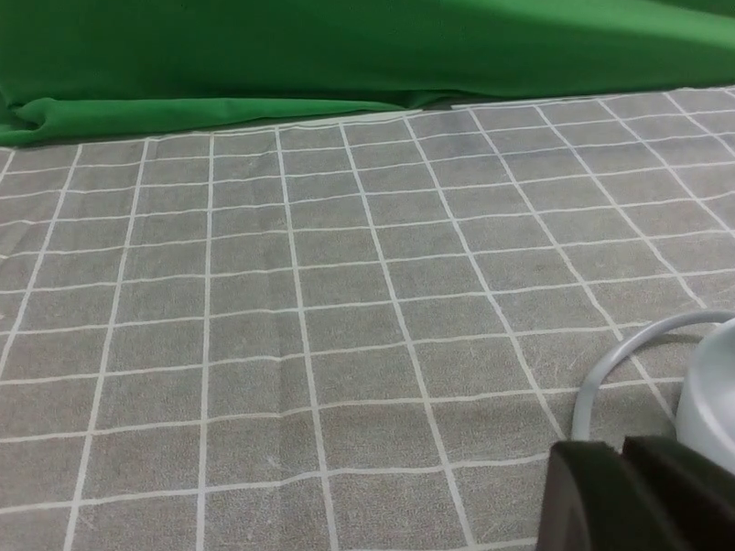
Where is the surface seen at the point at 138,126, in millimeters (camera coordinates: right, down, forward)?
(-187, -122, 666)

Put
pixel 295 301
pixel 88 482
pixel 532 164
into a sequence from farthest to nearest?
pixel 532 164 > pixel 295 301 > pixel 88 482

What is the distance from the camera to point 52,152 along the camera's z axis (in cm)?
64.7

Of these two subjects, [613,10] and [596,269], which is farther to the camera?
[613,10]

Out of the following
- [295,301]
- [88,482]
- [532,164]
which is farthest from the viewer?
[532,164]

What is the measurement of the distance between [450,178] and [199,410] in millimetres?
273

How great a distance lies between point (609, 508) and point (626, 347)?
0.326 meters

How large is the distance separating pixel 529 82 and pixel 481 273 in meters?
0.269

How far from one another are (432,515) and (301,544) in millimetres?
53

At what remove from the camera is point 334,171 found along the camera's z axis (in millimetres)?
600

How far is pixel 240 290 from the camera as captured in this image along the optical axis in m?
0.471

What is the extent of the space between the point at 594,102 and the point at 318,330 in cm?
36.6

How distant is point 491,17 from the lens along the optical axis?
2.140 ft

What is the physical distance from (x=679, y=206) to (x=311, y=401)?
0.283 metres

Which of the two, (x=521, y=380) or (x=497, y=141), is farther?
(x=497, y=141)

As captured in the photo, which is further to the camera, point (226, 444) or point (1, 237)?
point (1, 237)

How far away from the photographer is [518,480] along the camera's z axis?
1.125 ft

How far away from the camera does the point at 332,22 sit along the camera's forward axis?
640mm

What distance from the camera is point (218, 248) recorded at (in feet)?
1.680

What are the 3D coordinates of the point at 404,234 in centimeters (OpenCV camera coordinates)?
(2.3, -2.5, 51.7)

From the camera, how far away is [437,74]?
2.221 feet

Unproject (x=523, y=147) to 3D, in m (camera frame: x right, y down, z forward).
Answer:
(0.113, -0.093, 0.619)

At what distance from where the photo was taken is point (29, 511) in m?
0.334
